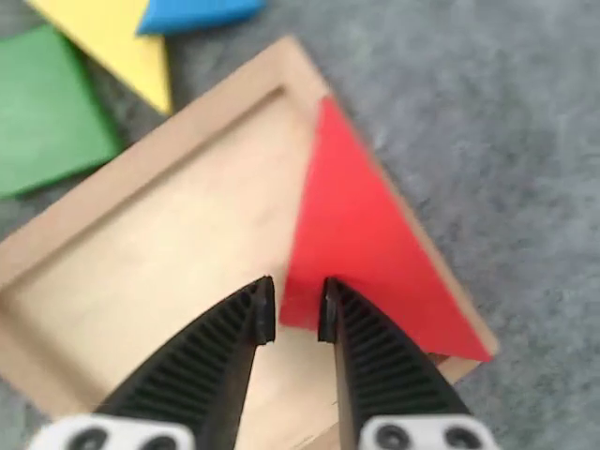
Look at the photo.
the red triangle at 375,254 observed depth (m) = 0.128
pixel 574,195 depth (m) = 0.139
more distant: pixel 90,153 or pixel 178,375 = pixel 90,153
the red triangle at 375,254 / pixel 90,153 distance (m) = 0.085
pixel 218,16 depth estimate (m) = 0.113
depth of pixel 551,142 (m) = 0.135
